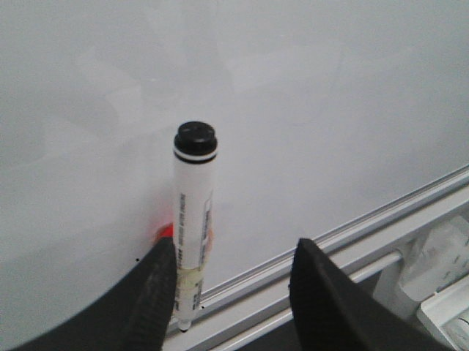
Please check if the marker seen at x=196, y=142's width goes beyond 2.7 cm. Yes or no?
no
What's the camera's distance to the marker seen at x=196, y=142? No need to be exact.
~12 cm
